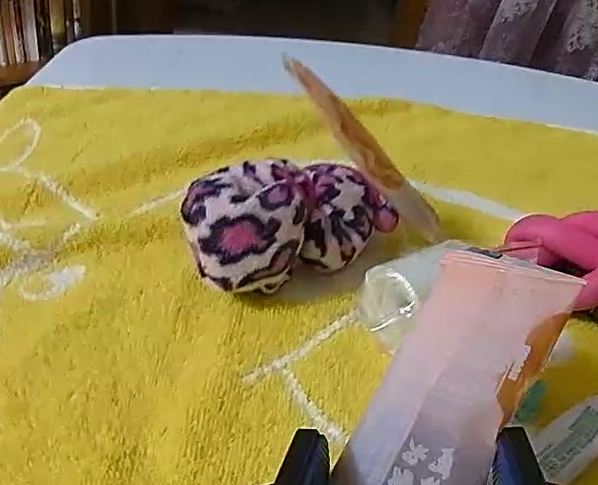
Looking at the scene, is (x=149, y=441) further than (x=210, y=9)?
No

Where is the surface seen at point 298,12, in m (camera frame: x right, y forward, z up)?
(-0.043, 2.618, 1.171)

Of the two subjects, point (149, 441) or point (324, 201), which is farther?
point (324, 201)

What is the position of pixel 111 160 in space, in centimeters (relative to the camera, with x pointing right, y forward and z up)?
(-11.1, 30.4, 4.9)

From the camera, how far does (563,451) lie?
15.9 cm

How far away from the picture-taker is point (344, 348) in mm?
204

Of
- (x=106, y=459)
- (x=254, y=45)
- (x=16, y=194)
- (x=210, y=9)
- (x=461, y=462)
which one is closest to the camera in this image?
(x=461, y=462)

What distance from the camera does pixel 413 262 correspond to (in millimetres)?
192

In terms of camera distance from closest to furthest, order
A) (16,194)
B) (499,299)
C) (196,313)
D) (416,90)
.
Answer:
(499,299)
(196,313)
(16,194)
(416,90)

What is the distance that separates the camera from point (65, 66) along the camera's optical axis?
439 mm

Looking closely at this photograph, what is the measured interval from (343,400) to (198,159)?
0.576ft

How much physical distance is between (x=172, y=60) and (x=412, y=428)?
411mm

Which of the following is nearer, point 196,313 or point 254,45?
point 196,313

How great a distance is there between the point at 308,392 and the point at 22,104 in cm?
32.4

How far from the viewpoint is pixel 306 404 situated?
0.184 metres

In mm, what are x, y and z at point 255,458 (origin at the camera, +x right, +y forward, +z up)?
(-16, 166, -69)

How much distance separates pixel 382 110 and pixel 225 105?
11.0cm

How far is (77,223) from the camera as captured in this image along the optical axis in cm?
25.4

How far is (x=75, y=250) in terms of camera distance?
0.788 feet

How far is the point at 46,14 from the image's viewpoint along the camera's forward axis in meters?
1.239

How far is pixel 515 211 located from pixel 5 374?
267mm

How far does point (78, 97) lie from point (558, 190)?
341mm

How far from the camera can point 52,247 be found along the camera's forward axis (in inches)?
9.44
